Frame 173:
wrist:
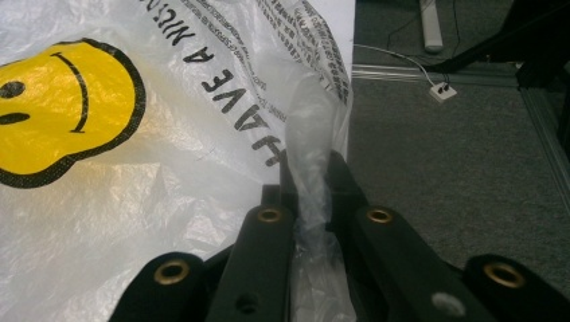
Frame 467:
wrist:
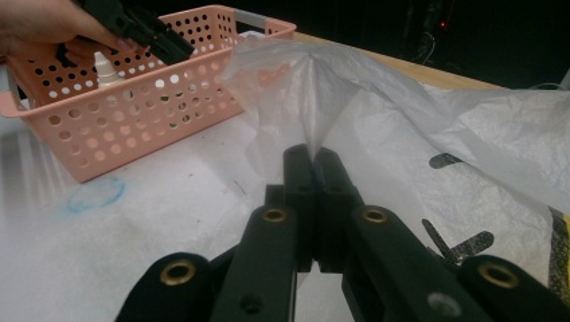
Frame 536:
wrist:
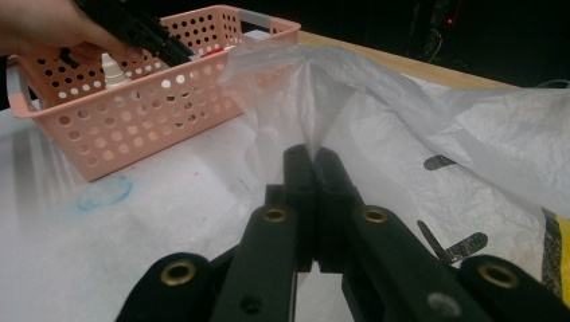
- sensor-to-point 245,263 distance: 5.7 centimeters.
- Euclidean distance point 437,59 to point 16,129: 198.0 centimeters.
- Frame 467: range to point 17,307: 18.6 centimeters.
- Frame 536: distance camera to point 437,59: 177.1 centimeters.
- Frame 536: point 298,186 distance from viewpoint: 8.3 centimeters.
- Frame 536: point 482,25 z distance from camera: 160.2 centimeters.
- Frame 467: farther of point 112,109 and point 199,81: Point 199,81.
